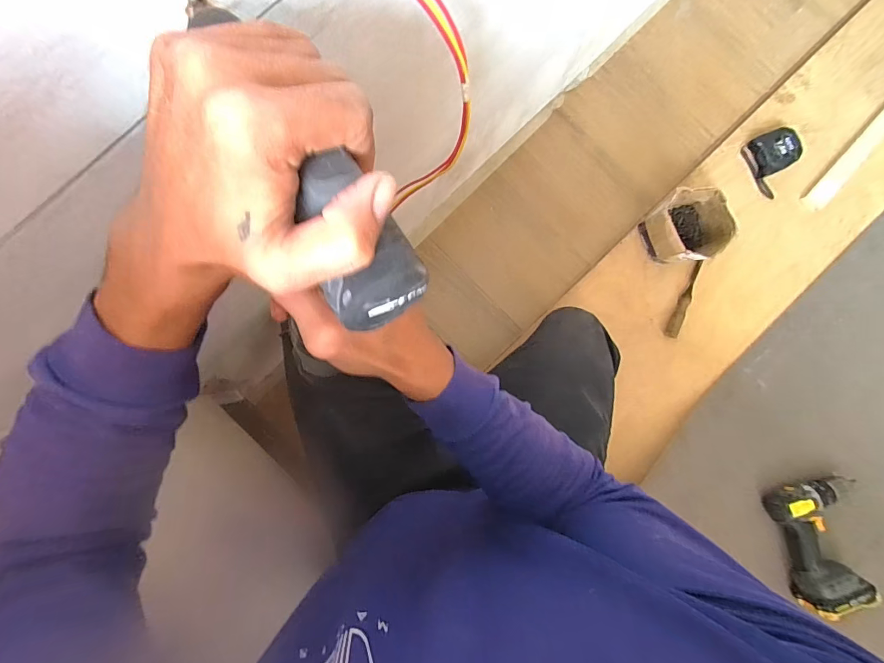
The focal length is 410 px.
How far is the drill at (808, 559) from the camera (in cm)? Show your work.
Endpoints: (804, 479), (838, 620)
True span ~ 27.3 cm
Span in the image = sqrt((838 - 804)**2 + (620 - 479)**2) = 145 px
Distance from the camera = focal length * true span / span in the image = 410 * 27.3 / 145 = 77.2 cm
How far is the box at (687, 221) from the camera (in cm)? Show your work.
Endpoints: (637, 226), (736, 226)
True span ~ 19.3 cm
Span in the image = 736 - 637 = 99 px
Distance from the camera = focal length * true span / span in the image = 410 * 19.3 / 99 = 79.9 cm
